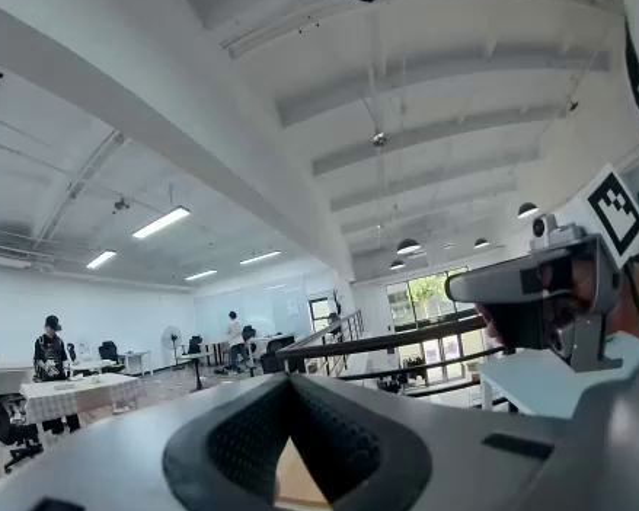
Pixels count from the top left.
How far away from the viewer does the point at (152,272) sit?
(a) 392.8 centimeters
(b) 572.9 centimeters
b
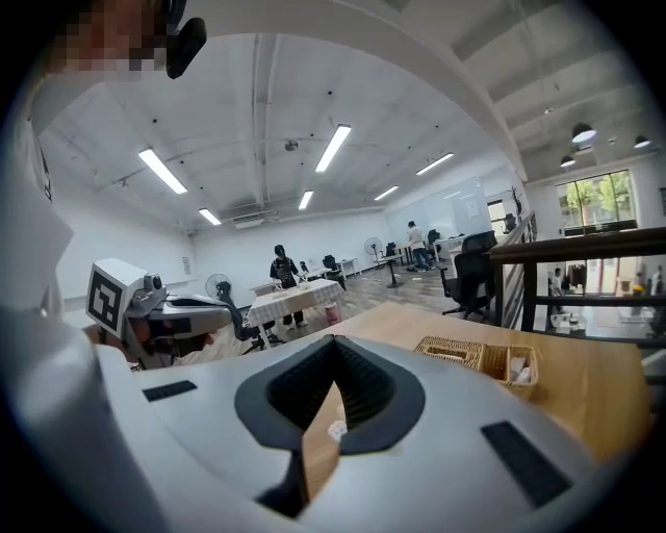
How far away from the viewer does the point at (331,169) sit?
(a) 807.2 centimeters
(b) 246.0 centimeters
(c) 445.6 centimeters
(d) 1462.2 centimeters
c
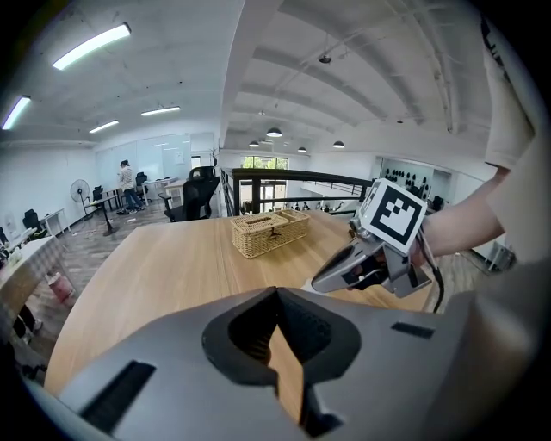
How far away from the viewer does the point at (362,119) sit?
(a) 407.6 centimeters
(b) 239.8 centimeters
a
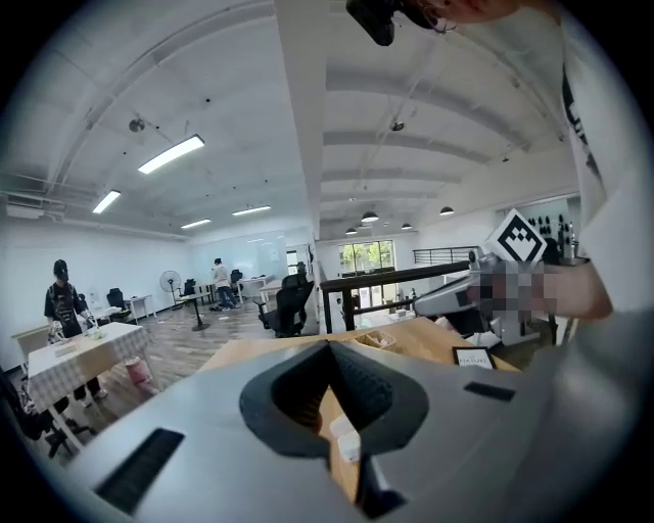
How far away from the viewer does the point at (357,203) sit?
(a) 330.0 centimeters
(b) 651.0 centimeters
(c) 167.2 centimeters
b
